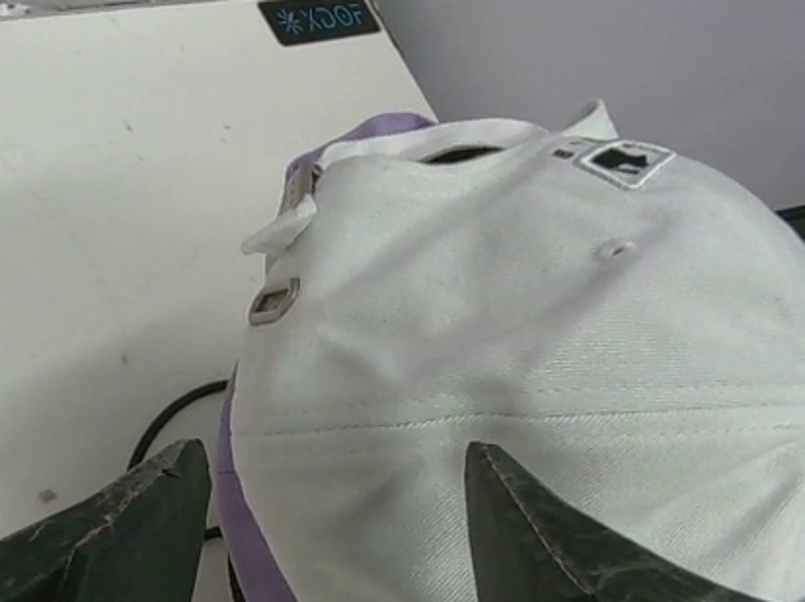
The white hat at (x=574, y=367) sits 5.2 centimeters from the gripper's fingertips.
